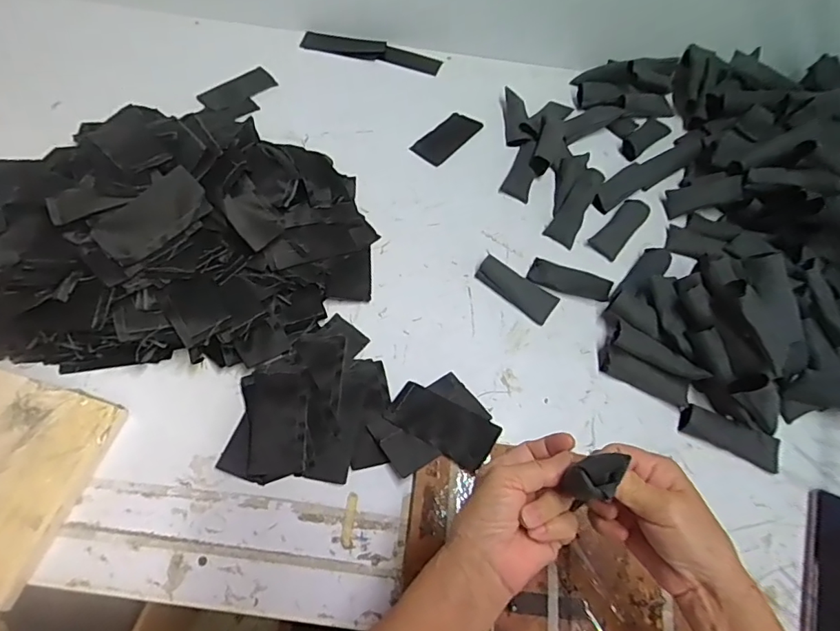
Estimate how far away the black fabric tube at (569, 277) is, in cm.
64.5
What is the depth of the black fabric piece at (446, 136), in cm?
78.0
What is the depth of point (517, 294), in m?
0.641
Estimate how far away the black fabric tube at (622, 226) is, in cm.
69.1
